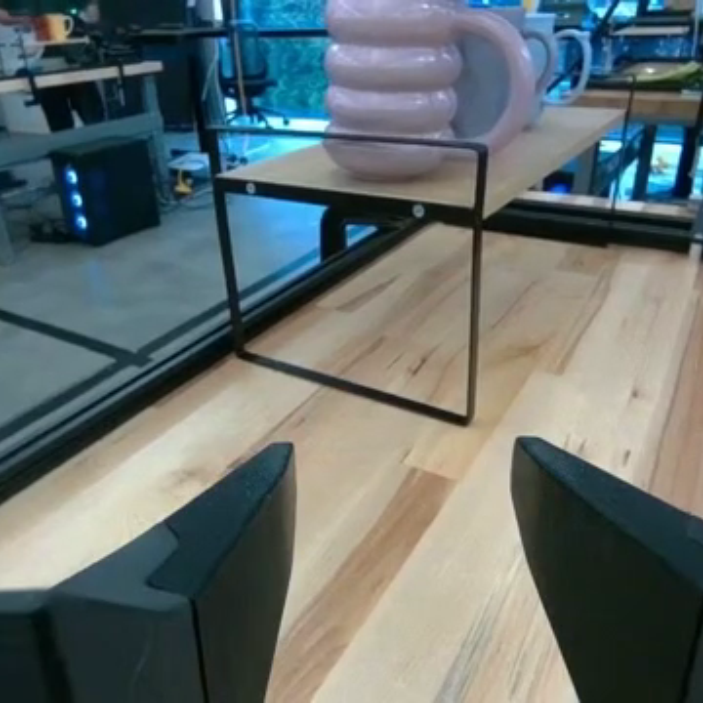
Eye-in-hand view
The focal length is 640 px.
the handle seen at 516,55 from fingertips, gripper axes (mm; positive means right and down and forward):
(90, -96, 308)
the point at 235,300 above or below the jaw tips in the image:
above
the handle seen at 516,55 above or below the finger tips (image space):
above
